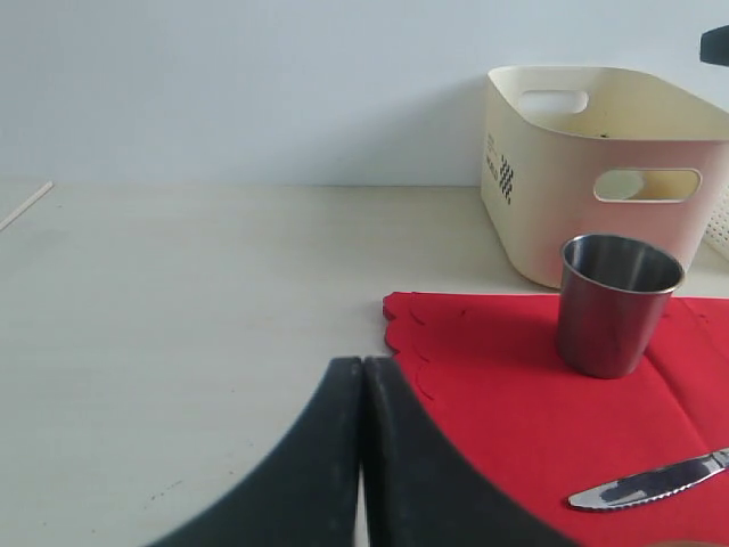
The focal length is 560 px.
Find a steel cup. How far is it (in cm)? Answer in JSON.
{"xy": [615, 302], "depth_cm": 34.5}
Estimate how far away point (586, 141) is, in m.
0.396
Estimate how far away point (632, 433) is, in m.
0.338
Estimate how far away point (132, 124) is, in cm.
62.2
